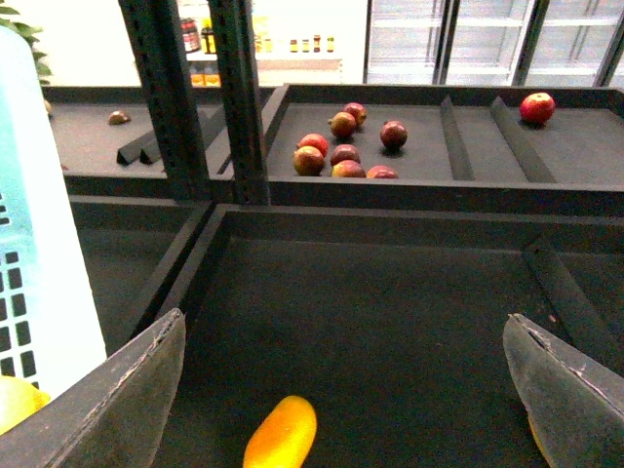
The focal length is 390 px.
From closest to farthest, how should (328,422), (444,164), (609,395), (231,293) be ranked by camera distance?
(609,395), (328,422), (231,293), (444,164)

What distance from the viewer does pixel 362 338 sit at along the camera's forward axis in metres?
0.616

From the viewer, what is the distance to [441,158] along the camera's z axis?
110.0cm

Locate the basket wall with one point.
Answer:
(40, 245)

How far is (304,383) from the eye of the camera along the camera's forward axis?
1.802 feet

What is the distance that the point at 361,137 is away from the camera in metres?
1.230

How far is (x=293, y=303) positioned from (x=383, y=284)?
169 mm

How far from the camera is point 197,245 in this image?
708 millimetres

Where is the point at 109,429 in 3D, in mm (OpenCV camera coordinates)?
(-36, 34, 68)

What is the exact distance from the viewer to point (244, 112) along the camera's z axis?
71.8 centimetres

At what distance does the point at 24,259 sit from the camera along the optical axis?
36.3cm

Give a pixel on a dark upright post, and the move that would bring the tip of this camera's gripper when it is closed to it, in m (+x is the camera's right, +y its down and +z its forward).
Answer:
(236, 97), offset (-0.146, -0.280, 0.602)

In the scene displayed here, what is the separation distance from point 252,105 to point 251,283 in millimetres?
330

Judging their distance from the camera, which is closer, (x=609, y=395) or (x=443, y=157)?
(x=609, y=395)

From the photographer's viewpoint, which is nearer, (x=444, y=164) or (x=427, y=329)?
(x=427, y=329)

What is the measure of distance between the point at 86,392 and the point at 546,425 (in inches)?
3.81

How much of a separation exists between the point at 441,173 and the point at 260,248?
0.537m

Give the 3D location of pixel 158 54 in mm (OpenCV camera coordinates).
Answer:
(-264, -317, 660)

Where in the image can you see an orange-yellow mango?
(282,433)

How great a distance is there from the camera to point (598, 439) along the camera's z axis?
0.232ft
